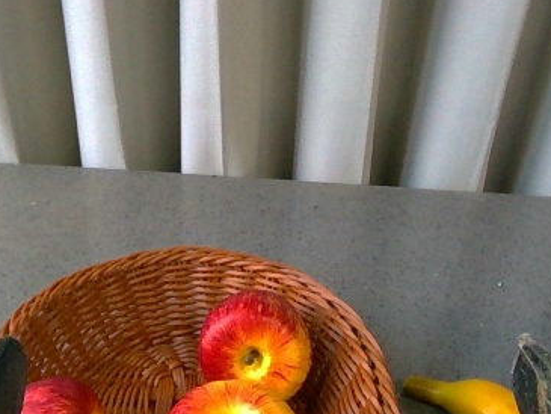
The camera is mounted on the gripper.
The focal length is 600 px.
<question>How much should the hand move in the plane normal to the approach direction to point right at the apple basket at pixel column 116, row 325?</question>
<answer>Left: 7.3 centimetres / down: 20.0 centimetres.</answer>
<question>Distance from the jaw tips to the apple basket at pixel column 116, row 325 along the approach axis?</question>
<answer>25.9 centimetres.</answer>
